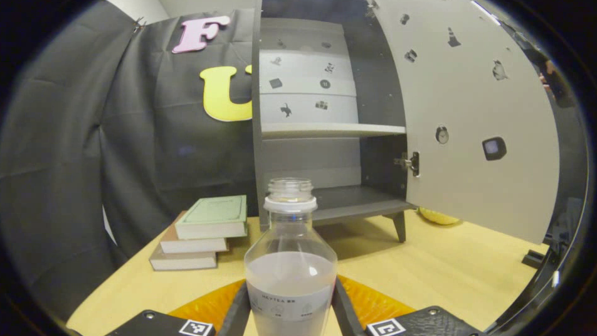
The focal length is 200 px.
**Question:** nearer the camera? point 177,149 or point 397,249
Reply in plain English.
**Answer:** Point 397,249.

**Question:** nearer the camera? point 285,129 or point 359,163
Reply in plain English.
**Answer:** Point 285,129.

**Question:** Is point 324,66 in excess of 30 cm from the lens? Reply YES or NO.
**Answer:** YES

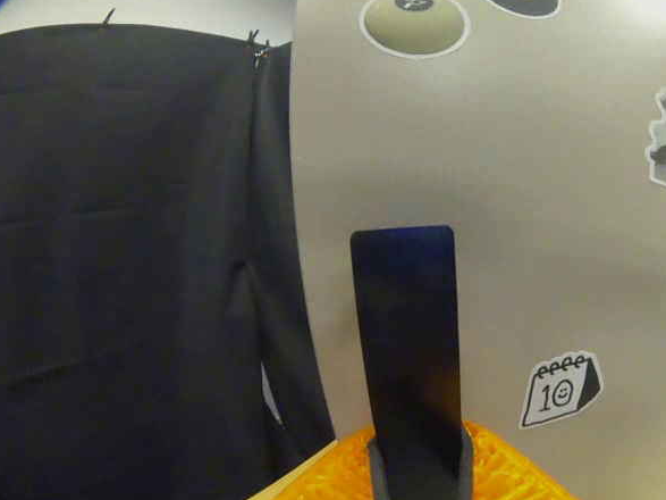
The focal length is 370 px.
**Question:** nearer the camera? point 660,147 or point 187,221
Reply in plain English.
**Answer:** Point 660,147.

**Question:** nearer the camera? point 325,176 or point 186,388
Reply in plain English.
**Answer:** Point 325,176.

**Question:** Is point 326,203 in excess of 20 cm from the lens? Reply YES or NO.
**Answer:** NO

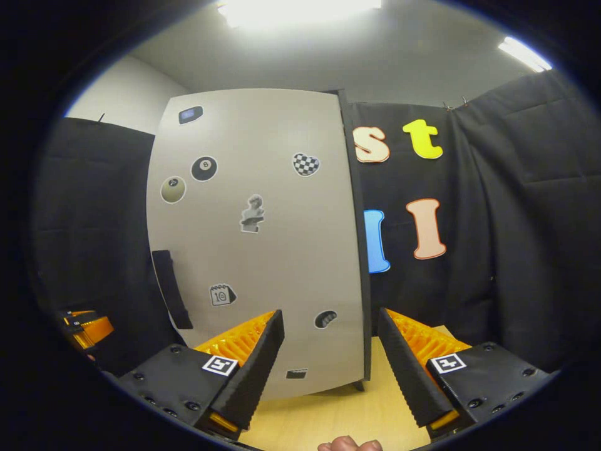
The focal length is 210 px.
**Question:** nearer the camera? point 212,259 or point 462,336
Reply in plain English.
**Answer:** Point 212,259.

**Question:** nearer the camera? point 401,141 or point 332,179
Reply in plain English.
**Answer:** Point 332,179.

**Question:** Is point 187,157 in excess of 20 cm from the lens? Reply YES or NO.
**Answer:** YES

